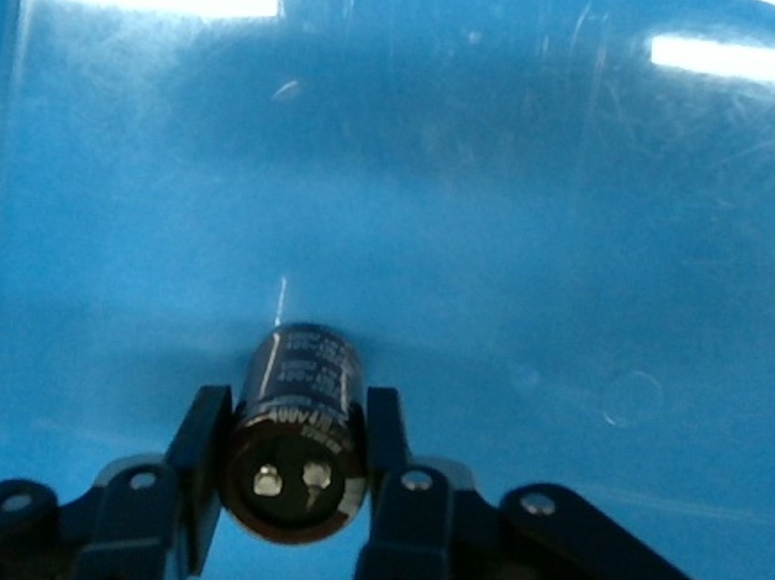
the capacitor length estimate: 51 mm
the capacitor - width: 27 mm
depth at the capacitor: 135 mm
